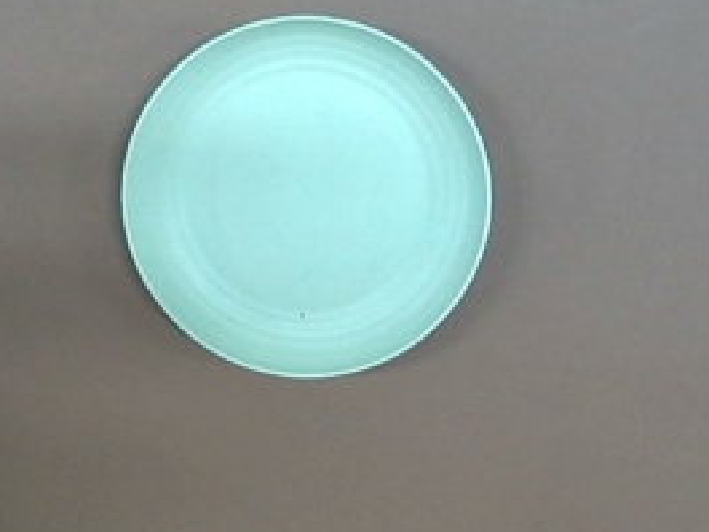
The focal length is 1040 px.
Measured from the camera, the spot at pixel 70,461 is 701mm away.
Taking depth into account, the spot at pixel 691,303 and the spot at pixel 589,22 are 189mm apart.
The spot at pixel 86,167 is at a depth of 646mm.
